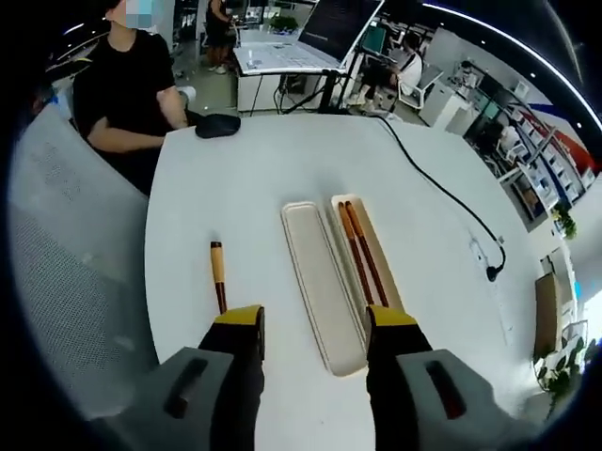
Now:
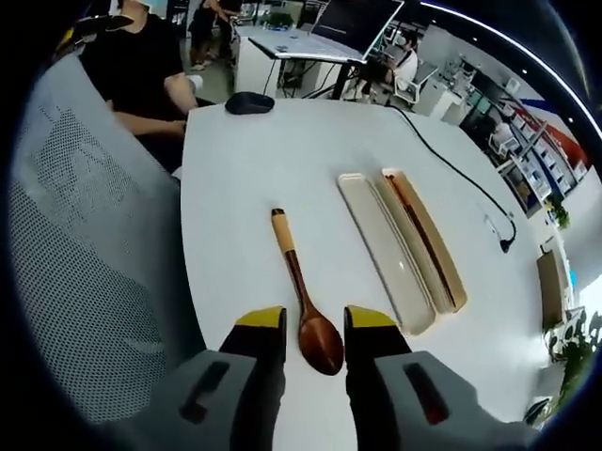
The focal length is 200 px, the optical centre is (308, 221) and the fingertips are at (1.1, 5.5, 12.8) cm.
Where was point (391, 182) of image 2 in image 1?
[345, 210]
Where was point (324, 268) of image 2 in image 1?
[250, 299]
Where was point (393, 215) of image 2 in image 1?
[338, 247]
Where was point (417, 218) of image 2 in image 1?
[368, 249]
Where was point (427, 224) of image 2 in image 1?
[377, 256]
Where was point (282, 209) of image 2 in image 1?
[219, 243]
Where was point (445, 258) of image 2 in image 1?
[391, 296]
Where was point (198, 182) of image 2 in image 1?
[159, 210]
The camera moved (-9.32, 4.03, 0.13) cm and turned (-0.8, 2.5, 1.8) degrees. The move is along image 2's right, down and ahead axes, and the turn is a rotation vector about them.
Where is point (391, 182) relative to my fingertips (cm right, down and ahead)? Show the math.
In image 1: (345, 210)
Lens distortion: too large to triangulate
Estimated depth ≈ 29.7 cm
Right of the camera ≈ 13.3 cm
Down from the camera ≈ -6.3 cm
Offset = (right, down, depth) - fingertips = (13.3, -6.3, 29.7) - (1.1, 5.5, 12.8) = (12.2, -11.8, 16.9) cm
Would the fingertips close on that exact spot? no
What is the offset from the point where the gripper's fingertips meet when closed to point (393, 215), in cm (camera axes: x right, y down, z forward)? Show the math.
In image 1: (338, 247)
Lens distortion: too large to triangulate
Estimated depth ≈ 27.3 cm
Right of the camera ≈ 12.4 cm
Down from the camera ≈ -0.9 cm
Offset = (right, down, depth) - fingertips = (12.4, -0.9, 27.3) - (1.1, 5.5, 12.8) = (11.3, -6.4, 14.5) cm
Would the fingertips close on that exact spot? no
